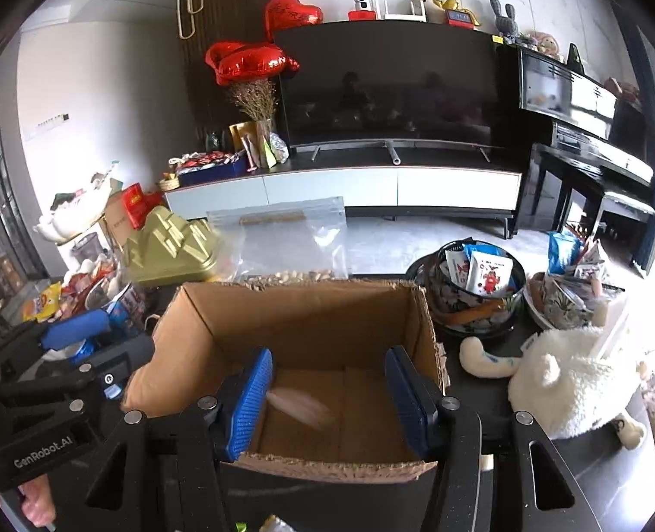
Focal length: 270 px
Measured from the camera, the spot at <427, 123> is 1235 millimeters away.
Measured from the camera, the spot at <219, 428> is 67 millimeters away.
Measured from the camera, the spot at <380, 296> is 228 millimeters away.
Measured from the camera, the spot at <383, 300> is 231 millimeters away.
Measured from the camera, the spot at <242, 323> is 273 millimeters away.
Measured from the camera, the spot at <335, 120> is 1292 millimeters away.
